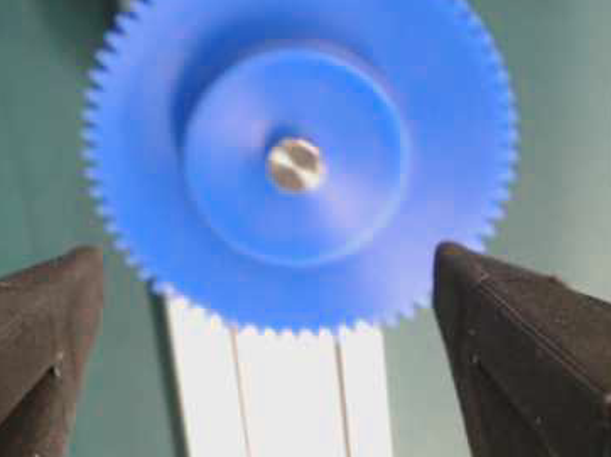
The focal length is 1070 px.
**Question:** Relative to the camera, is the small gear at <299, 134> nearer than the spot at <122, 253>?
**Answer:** Yep

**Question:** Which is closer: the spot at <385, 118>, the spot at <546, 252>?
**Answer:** The closer one is the spot at <385, 118>.

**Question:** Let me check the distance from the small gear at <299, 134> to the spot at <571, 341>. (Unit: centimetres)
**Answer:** 11.0 centimeters or so.

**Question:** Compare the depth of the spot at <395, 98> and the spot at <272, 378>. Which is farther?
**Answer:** The spot at <272, 378>, by depth.

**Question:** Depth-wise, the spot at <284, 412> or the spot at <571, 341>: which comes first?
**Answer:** It's the spot at <571, 341>.

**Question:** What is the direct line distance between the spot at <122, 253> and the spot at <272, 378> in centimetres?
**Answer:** My estimate is 6.3 centimeters.

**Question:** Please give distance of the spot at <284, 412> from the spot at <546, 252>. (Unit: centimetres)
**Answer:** Just about 9.9 centimeters.

